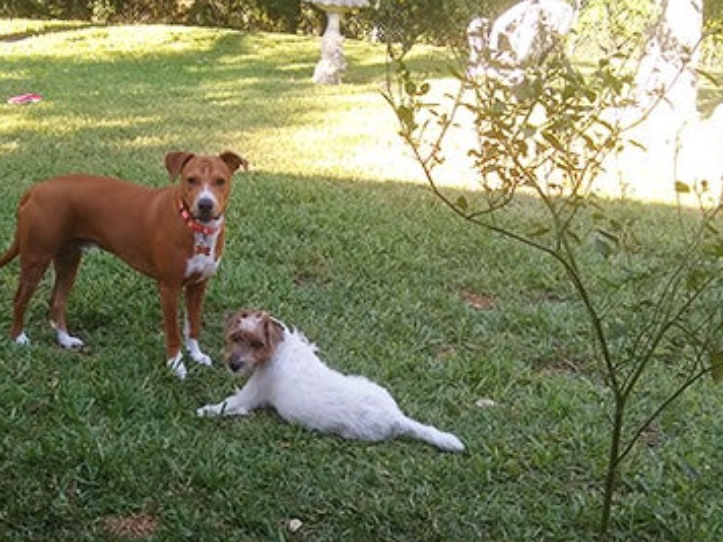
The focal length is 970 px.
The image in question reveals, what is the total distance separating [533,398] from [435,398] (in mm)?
384

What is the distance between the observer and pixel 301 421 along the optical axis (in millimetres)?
3507

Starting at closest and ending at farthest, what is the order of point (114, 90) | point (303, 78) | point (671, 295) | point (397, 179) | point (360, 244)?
point (671, 295) < point (360, 244) < point (397, 179) < point (114, 90) < point (303, 78)

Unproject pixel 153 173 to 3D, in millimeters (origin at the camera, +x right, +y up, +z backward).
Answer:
(-1491, 698, -6853)

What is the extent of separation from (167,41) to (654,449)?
45.3 feet

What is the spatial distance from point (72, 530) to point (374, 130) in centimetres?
715

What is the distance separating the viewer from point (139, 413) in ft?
11.6

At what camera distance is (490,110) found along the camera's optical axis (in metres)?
1.94

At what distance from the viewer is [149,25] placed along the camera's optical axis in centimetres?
1871

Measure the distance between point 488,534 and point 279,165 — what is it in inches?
199

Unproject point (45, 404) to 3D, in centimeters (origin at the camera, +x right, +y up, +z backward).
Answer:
(-117, -50, -353)

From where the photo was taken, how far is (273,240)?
5620 millimetres

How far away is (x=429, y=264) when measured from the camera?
5.51m

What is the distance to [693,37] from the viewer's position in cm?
1036

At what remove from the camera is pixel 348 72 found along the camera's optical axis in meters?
14.0

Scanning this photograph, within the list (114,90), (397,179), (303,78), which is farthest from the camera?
(303,78)

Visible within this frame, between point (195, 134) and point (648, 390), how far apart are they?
5466mm

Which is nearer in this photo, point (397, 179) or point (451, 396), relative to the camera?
point (451, 396)

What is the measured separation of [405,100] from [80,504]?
1697 millimetres

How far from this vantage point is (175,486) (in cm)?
308

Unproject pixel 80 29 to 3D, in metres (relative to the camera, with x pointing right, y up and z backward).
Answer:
(-5.00, 4.30, -16.91)

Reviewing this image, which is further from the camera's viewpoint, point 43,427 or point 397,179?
point 397,179

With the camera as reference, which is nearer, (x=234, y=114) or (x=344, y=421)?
(x=344, y=421)
